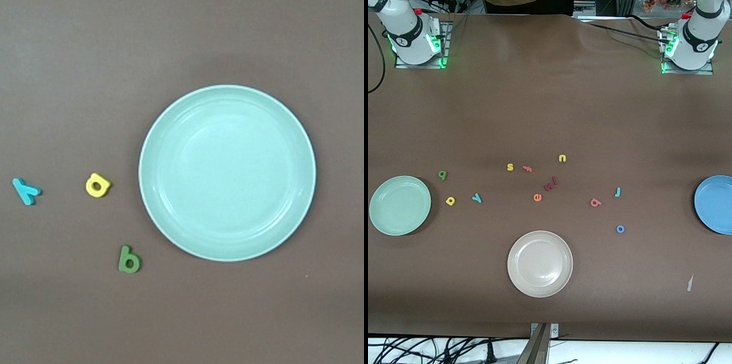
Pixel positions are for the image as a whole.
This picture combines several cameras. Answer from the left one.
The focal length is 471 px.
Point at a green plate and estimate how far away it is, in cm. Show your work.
Pixel: (227, 172)
Opposite edges: (138, 173), (317, 173)
Size in the image = 317 - 138 = 179 px
True size: about 20.1 cm
Depth = focal length * true size / size in the image = 471 * 20.1 / 179 = 52.9 cm
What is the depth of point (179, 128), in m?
0.535
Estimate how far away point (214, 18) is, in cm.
52.3
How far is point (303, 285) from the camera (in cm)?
57.3
